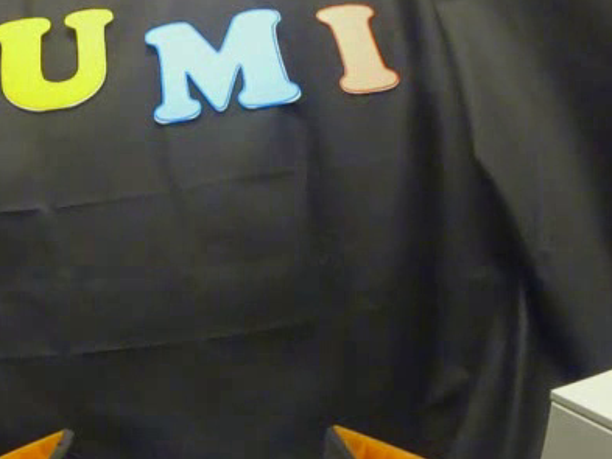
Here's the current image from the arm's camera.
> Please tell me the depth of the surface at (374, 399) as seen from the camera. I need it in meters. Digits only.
1.199
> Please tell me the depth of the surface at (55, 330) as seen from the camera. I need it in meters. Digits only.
1.029
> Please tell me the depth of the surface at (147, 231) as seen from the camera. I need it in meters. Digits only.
1.106
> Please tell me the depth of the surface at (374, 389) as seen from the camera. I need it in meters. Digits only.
1.200
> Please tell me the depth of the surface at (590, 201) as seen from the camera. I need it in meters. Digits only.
0.840
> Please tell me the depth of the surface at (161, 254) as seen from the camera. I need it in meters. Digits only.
1.108
